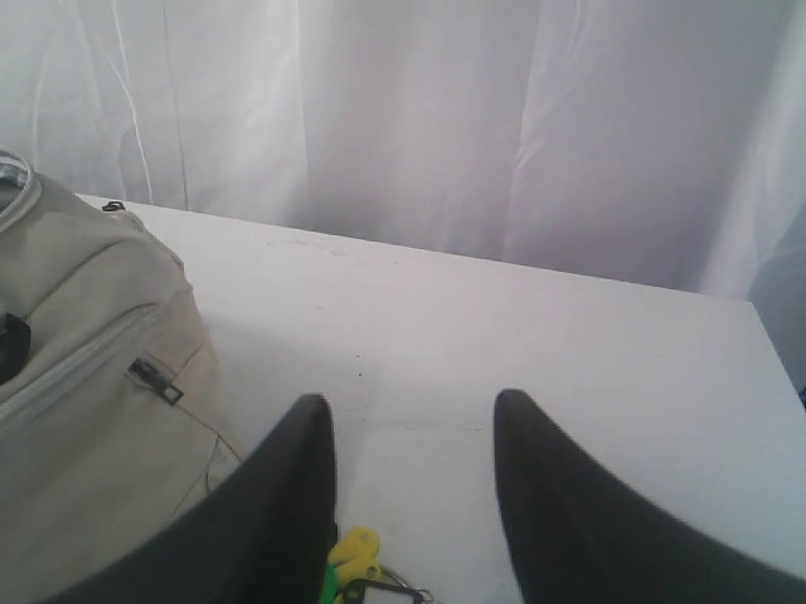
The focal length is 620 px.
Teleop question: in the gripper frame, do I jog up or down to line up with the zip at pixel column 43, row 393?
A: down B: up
A
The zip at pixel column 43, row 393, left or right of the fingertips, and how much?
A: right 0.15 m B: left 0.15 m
B
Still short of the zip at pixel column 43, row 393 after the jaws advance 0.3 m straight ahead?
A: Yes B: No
B
